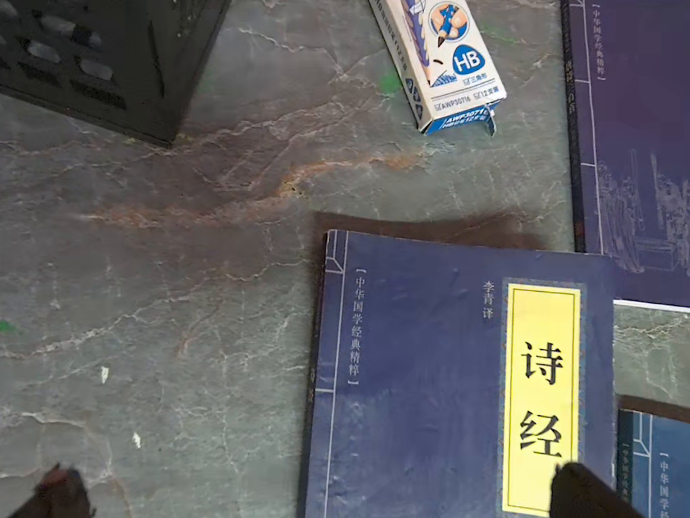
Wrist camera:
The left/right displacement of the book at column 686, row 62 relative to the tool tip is 8.6 inches right.
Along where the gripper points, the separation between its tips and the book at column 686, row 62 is 9.0 inches.
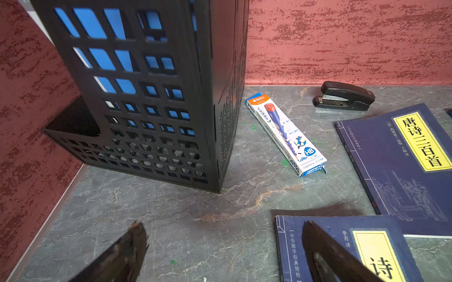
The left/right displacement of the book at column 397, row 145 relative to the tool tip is 11.3 inches right.
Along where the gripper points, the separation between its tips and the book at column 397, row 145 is 6.6 inches.
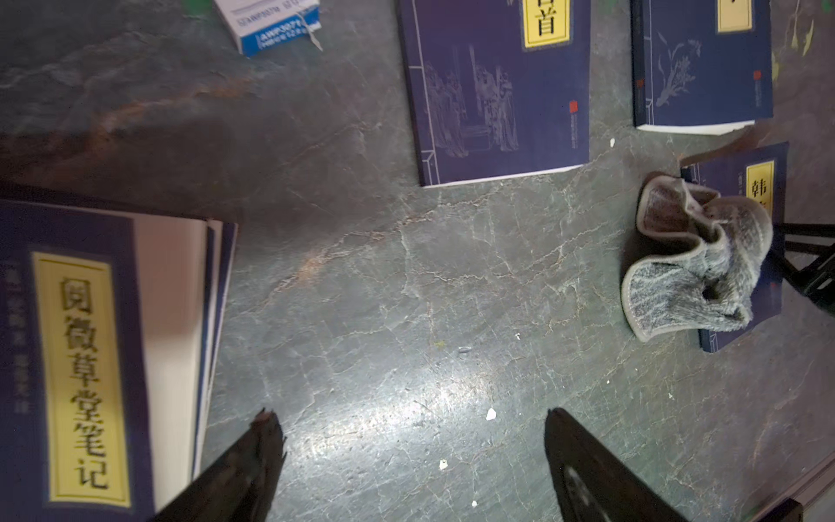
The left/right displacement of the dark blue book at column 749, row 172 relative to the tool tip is 13.4 inches right.
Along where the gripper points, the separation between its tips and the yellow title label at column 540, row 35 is 7.2 inches.
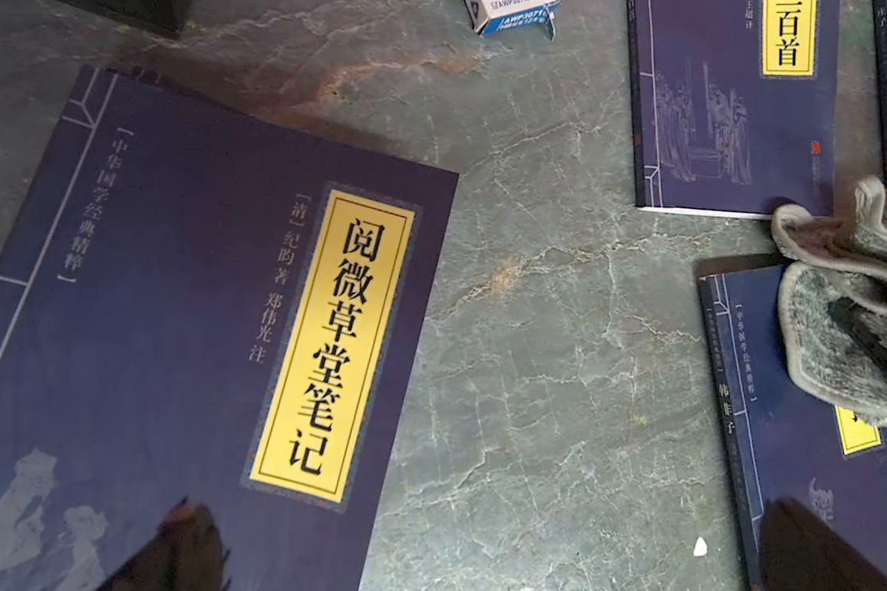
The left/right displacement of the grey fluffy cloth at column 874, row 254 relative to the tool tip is 8.2 inches right.
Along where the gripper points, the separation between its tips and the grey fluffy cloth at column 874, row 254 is 7.7 inches.
